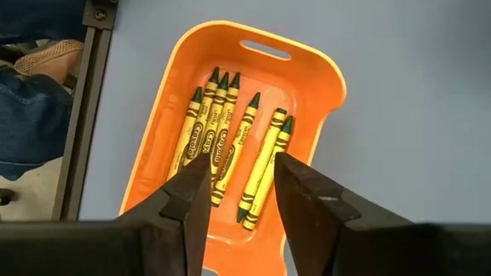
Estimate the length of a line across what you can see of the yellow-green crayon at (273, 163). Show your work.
Actual size ≈ 9.2 cm
Edges: (247, 229), (292, 117)
Size in the image = √((292 - 247)² + (229 - 117)²) = 121 px
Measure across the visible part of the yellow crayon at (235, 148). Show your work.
Actual size ≈ 9.3 cm
Edges: (213, 205), (258, 93)
Size in the image = √((258 - 213)² + (205 - 93)²) = 121 px
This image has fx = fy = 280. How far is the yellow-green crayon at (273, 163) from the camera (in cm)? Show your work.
Depth = focal length × actual size / size in the image = 280 × 9.2 / 121 = 21.3 cm
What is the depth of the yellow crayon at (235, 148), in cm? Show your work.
Depth = focal length × actual size / size in the image = 280 × 9.3 / 121 = 21.5 cm
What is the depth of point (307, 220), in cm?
7.7
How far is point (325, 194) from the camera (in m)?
0.070
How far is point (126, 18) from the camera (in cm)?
22.4
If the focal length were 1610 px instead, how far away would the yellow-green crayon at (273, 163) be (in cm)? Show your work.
Depth = focal length × actual size / size in the image = 1610 × 9.2 / 121 = 122.4 cm
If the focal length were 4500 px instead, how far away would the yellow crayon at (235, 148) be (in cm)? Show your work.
Depth = focal length × actual size / size in the image = 4500 × 9.3 / 121 = 345.9 cm
